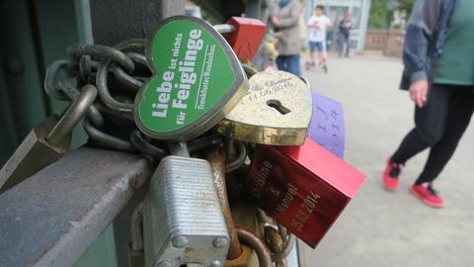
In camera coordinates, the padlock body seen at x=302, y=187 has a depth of 0.298 m.
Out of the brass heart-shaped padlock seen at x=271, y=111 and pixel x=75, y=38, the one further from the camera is pixel x=75, y=38.
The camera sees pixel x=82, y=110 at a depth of 0.266 m.
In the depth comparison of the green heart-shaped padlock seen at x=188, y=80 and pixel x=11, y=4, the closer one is the green heart-shaped padlock seen at x=188, y=80.
